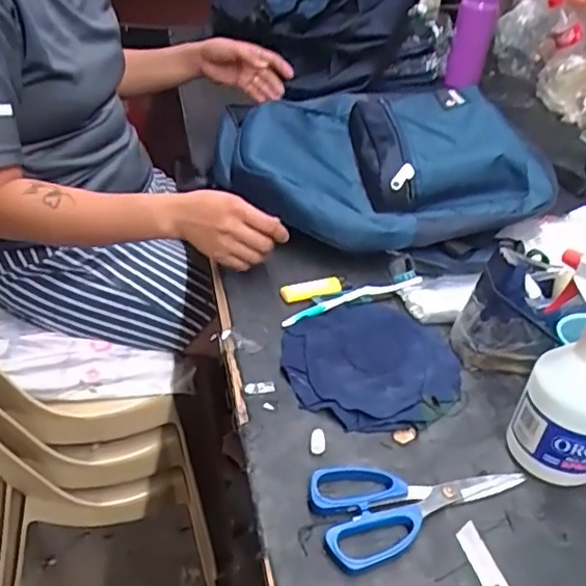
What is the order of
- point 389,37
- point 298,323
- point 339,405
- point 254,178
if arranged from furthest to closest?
point 389,37, point 254,178, point 298,323, point 339,405

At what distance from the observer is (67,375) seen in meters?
0.806

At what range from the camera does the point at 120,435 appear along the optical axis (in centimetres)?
84.8

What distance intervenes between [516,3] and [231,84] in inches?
27.67

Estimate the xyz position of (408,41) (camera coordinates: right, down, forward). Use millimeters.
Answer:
(237, -516, 1274)

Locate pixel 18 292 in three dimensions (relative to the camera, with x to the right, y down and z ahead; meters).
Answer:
(-0.368, -0.001, 0.833)

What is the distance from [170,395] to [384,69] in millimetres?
774

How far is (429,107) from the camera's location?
829mm

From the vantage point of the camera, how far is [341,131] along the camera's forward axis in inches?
35.53

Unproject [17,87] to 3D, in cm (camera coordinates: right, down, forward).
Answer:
(-31.0, -23.1, 70.0)

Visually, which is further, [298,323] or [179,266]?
[179,266]

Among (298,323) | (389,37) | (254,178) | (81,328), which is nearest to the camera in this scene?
(298,323)

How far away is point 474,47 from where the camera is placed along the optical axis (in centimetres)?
127.7

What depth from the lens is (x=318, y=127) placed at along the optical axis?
36.79 inches

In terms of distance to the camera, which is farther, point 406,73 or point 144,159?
point 406,73

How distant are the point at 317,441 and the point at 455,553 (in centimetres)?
13.7

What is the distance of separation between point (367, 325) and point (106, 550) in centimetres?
97.8

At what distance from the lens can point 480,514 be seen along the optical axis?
487 millimetres

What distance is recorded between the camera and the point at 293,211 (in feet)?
2.389

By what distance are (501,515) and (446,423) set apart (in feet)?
0.321

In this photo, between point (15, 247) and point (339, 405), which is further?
point (15, 247)

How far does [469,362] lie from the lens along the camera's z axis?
62.2cm

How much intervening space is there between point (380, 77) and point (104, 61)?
0.554m
